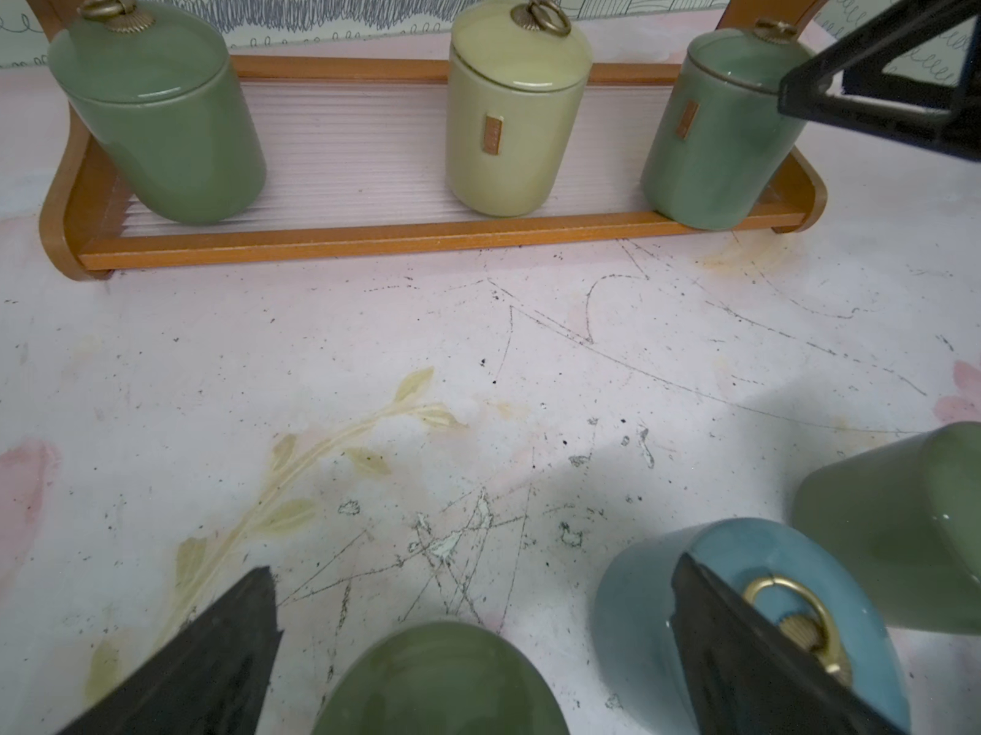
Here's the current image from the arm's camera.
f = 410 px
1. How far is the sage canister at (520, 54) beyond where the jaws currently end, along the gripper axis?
189 mm
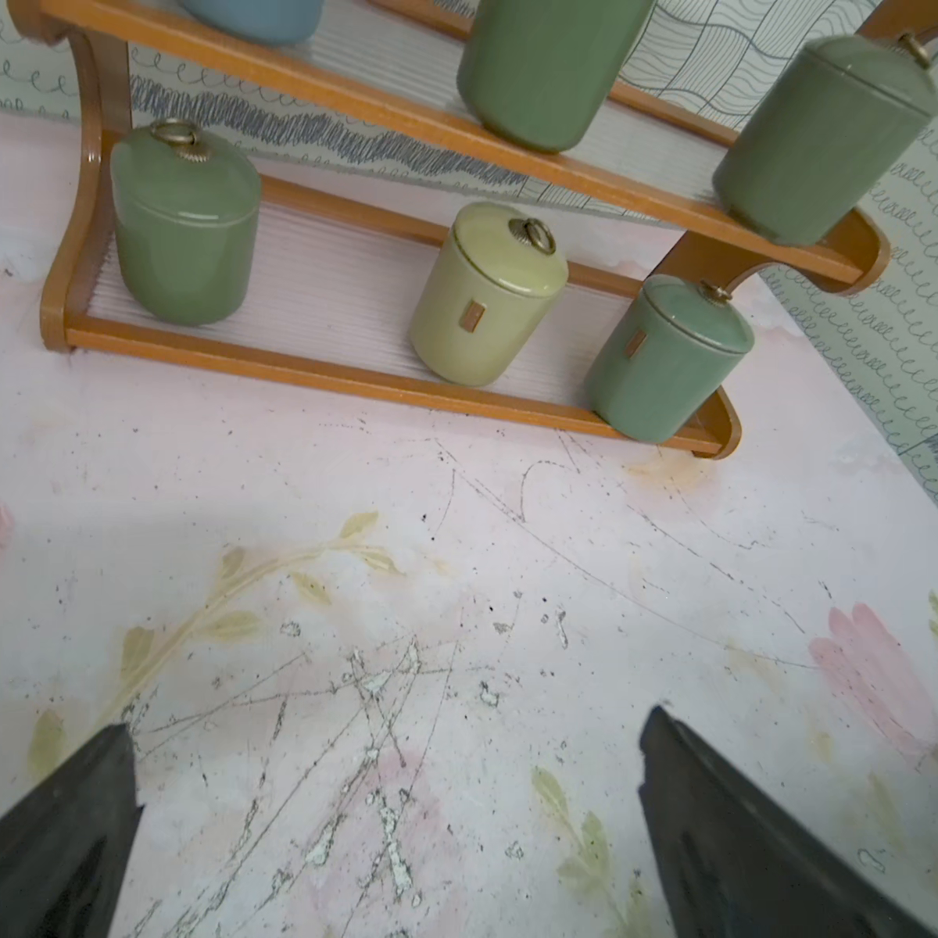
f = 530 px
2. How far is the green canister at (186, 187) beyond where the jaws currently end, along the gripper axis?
230 mm
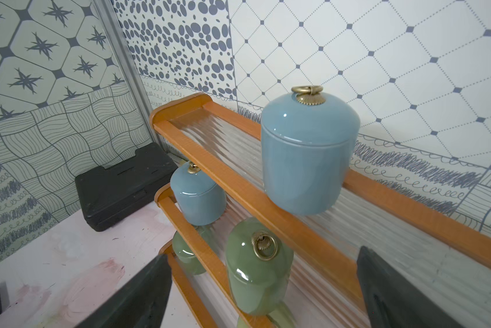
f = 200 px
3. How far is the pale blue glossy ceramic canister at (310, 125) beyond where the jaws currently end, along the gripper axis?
61 mm
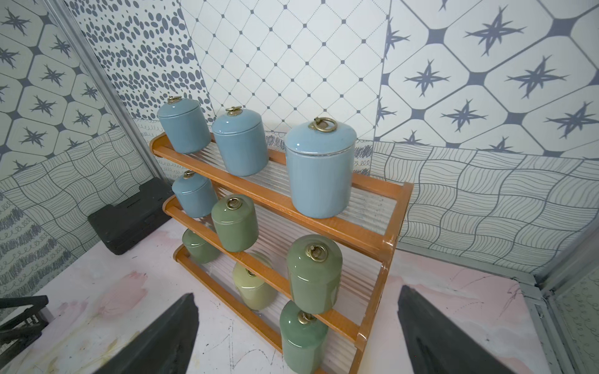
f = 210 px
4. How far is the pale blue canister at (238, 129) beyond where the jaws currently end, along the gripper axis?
229 mm
